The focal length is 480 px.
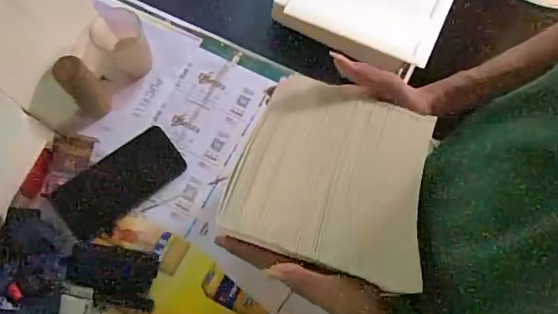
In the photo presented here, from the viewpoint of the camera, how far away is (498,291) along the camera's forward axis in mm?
392

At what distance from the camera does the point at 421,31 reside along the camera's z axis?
0.697 meters

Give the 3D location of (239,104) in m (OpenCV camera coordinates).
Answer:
(-0.058, -0.077, 0.700)

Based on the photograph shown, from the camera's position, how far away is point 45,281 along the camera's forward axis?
2.015ft

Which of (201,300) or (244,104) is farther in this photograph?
(244,104)

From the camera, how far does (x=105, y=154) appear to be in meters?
0.666

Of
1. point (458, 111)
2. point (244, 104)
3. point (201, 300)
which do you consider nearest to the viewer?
point (458, 111)

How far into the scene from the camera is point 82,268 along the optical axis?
2.043 feet

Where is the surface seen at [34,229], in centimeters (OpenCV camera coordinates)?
(-32.6, 9.7, 63.4)

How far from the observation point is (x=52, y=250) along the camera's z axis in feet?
2.054

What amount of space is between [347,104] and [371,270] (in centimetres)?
15.3

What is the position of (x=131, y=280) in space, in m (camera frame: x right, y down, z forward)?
(-0.194, 0.163, 0.624)

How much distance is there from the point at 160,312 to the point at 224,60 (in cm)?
37.2

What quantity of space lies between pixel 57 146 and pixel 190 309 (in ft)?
0.957

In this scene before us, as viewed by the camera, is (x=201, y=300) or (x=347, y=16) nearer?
(x=201, y=300)

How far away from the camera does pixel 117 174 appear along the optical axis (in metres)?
0.664

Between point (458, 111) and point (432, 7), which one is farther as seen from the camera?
point (432, 7)

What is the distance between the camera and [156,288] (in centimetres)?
62.4

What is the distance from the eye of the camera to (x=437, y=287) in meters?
0.406

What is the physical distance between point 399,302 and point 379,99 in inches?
7.62

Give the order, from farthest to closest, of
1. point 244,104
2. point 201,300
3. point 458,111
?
point 244,104, point 201,300, point 458,111

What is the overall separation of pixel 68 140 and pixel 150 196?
0.462ft

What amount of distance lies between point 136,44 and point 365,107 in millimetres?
398
